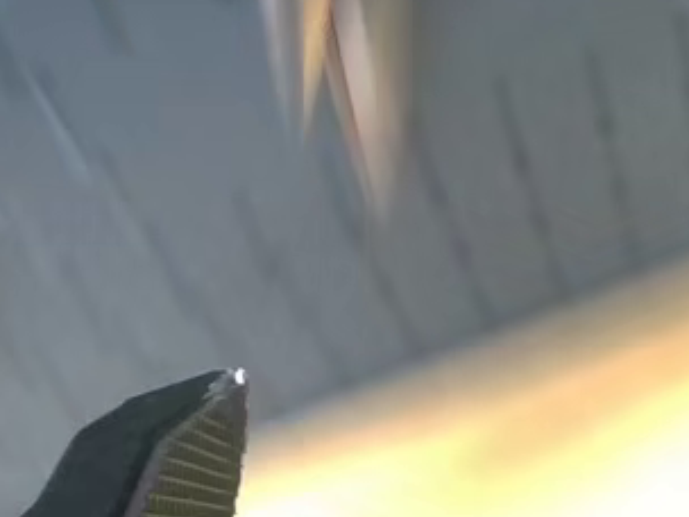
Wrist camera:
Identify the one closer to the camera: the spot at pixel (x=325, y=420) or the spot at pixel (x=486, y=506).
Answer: the spot at pixel (x=486, y=506)
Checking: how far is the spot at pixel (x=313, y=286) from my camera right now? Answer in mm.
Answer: 252 millimetres
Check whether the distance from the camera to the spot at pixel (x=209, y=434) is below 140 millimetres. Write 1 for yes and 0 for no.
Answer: 1
